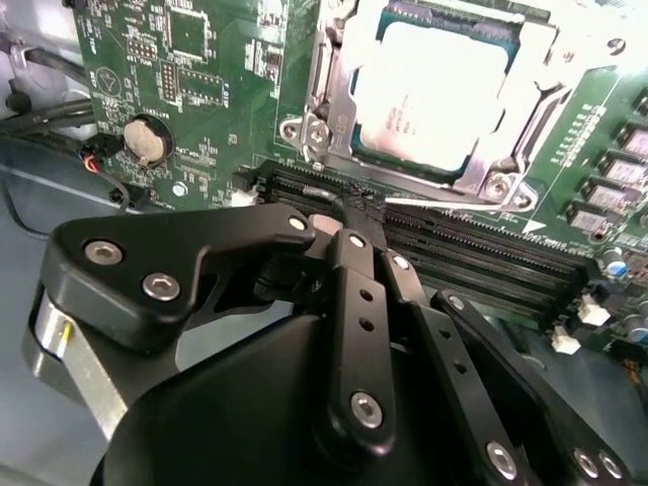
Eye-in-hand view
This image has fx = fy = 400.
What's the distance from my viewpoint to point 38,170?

Roughly 21.7 cm.

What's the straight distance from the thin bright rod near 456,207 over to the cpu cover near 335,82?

Roughly 6.7 cm.

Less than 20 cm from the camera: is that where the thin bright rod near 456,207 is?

Yes.

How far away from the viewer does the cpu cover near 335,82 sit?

Roughly 13.9 cm.

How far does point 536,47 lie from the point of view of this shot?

Roughly 11.7 cm.

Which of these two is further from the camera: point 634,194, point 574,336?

Point 574,336.

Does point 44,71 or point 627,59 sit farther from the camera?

Point 44,71.

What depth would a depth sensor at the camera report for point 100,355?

Roughly 6.6 cm.

